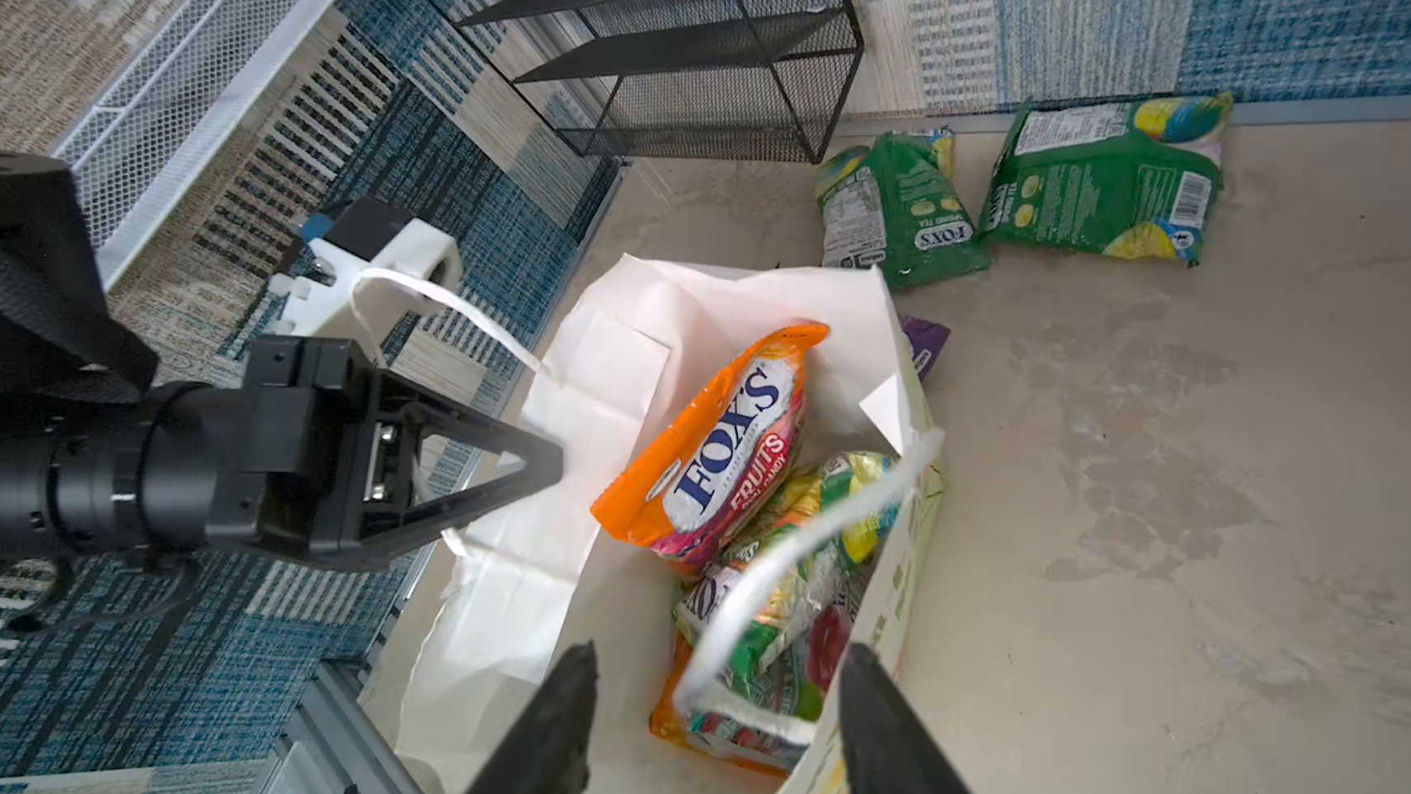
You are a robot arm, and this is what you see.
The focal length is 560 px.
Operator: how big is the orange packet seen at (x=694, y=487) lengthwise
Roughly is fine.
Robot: 11 cm
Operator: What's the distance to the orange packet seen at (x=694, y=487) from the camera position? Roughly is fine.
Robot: 26 cm
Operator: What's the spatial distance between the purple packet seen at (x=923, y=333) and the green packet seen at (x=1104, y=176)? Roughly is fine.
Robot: 17 cm
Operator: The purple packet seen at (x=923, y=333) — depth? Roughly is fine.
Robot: 41 cm
